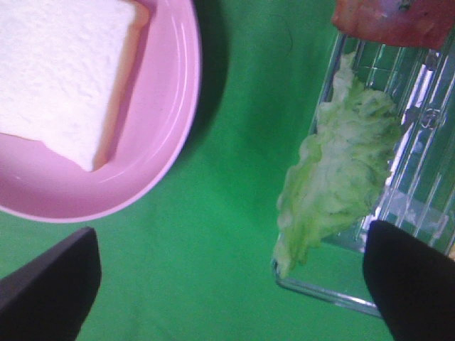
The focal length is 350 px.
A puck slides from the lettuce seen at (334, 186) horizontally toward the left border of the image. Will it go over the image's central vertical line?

yes

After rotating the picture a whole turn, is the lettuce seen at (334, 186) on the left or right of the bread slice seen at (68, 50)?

right

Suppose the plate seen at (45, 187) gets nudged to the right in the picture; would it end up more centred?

yes

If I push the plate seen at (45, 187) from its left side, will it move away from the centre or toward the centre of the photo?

toward the centre

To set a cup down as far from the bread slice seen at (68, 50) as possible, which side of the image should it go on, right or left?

right

